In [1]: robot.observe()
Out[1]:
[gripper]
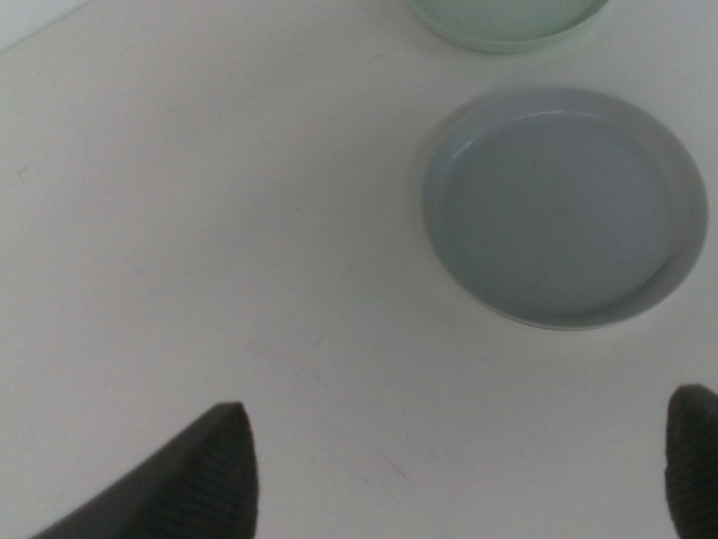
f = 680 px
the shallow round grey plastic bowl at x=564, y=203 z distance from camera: 45.2 centimetres
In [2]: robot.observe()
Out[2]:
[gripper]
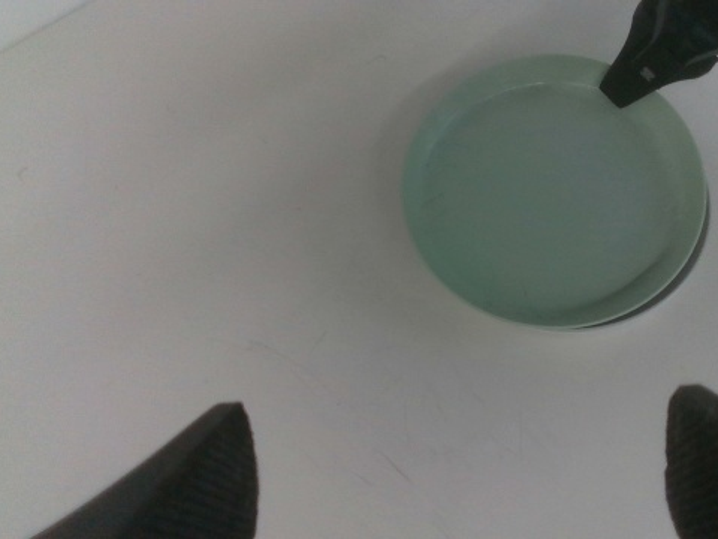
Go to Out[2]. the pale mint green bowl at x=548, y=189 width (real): 19.5 centimetres
